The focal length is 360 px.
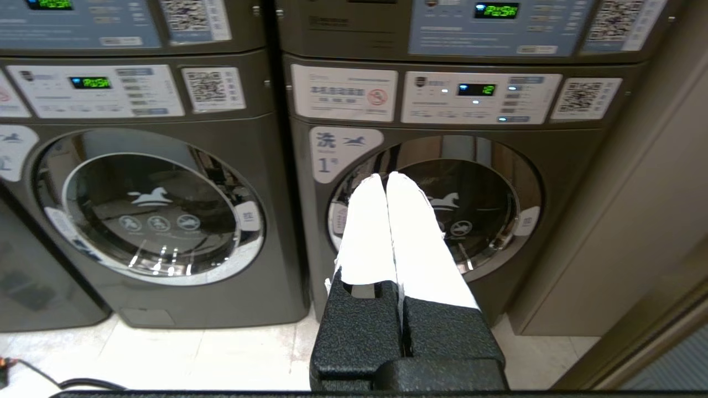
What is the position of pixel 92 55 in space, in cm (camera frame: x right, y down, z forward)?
(-45.4, -24.9, 62.3)

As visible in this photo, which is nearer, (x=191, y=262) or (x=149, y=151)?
(x=149, y=151)

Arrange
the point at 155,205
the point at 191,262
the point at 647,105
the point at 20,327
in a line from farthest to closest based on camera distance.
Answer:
the point at 20,327 > the point at 191,262 > the point at 155,205 > the point at 647,105

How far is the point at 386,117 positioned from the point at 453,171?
0.22 meters

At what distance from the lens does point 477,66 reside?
0.62m

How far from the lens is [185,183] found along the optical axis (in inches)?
33.49

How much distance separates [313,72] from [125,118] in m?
0.39

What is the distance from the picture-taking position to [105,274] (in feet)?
3.46

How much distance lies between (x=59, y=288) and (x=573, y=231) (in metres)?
1.53

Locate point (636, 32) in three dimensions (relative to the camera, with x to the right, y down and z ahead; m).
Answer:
(0.475, -0.278, 0.599)

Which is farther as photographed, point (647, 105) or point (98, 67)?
point (647, 105)

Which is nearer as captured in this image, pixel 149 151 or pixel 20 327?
pixel 149 151

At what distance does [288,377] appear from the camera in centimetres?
116.5

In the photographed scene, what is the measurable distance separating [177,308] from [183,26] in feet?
3.00

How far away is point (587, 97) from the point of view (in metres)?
0.68

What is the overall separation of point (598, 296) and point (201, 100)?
49.14 inches

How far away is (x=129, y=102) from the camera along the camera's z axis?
68.6 cm

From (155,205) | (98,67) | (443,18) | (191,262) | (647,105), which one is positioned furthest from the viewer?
(191,262)

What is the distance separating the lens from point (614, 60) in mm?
630

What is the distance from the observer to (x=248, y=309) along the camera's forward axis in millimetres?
1209

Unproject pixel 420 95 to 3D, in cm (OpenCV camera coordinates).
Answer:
(12.2, -18.9, 66.4)

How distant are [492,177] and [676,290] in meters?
0.39

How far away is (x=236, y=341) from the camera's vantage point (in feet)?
4.11
